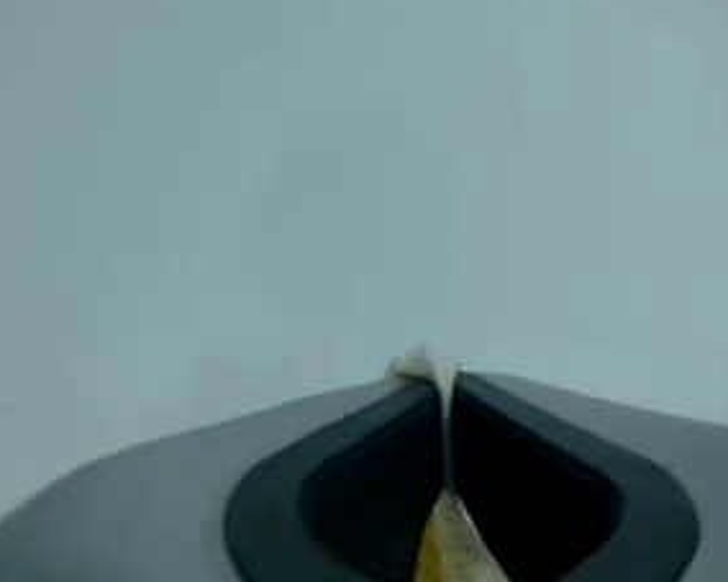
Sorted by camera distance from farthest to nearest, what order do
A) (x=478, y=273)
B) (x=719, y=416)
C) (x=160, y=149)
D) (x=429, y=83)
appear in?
(x=719, y=416)
(x=478, y=273)
(x=429, y=83)
(x=160, y=149)

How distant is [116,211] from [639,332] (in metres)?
0.794

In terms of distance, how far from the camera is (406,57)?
43.2cm

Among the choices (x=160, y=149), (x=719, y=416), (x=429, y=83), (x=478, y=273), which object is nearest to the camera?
(x=160, y=149)

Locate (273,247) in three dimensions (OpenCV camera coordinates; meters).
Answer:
(-0.102, -0.046, 0.440)

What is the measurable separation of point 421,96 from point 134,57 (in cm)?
34.8

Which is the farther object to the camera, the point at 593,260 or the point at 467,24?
the point at 593,260

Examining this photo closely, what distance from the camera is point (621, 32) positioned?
0.500 meters

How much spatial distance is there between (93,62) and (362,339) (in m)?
0.446

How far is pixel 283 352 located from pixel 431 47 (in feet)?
1.397

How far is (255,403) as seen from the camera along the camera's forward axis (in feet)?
1.523

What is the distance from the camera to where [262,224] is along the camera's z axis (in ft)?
1.422

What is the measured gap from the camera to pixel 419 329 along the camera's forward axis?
49.4 cm

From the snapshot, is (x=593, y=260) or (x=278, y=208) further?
(x=593, y=260)

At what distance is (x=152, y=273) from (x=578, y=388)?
0.611m

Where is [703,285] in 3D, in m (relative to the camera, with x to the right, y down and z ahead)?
(0.695, 0.030, 0.634)

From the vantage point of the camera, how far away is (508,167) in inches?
19.24

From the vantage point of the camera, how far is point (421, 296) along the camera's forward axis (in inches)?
19.24

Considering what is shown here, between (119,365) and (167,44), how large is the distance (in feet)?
1.177

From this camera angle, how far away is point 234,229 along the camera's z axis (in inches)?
16.86

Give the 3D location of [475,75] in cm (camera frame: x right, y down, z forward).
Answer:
(14.6, -29.0, 45.6)

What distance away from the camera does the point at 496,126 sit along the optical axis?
0.475 metres

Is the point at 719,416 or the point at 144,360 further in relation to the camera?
the point at 719,416
